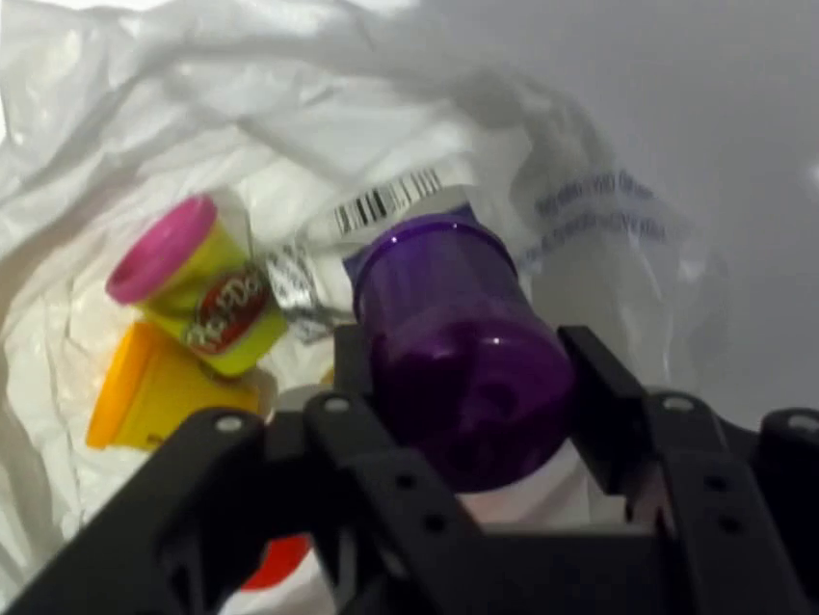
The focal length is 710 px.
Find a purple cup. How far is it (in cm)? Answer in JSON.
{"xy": [453, 375], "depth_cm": 14.7}
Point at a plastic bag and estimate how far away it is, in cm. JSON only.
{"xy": [257, 66], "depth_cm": 21.9}
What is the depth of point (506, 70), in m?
0.24
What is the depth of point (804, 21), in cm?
27.7
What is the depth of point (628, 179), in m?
0.24
